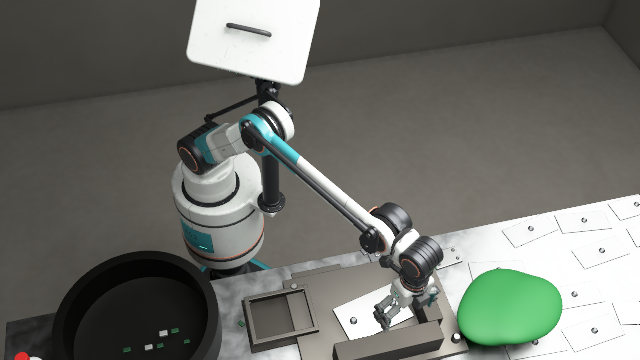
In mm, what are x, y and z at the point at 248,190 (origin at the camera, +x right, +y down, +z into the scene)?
(-229, 34, 1951)

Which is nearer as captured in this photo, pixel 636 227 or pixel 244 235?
pixel 244 235

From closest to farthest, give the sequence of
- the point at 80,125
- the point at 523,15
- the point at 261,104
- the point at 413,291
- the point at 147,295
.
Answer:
1. the point at 413,291
2. the point at 261,104
3. the point at 147,295
4. the point at 80,125
5. the point at 523,15

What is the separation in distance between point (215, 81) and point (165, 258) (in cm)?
213.7

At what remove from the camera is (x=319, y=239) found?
10.205 ft

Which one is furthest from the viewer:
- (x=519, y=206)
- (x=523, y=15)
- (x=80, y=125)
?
(x=523, y=15)

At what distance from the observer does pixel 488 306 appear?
6.088 ft

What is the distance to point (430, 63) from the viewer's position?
13.144 ft

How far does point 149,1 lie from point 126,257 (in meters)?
1.885

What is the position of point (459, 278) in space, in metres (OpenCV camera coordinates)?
(0.465, 0.328, 2.025)

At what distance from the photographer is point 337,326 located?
1.868m

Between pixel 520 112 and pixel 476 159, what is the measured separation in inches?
20.41

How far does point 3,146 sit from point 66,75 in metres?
0.529

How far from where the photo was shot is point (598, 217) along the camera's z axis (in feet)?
7.217

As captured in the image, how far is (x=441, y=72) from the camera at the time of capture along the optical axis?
3.955 metres

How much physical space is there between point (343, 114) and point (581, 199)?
143.0cm

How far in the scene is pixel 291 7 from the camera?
50.38 inches

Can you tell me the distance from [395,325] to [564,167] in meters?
2.055

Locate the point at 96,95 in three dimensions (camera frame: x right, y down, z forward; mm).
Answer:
(-1351, -511, 3676)

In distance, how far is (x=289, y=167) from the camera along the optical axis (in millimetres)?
1323

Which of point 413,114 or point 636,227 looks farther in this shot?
point 413,114

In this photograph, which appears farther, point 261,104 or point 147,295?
point 147,295

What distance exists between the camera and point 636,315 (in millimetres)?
1959
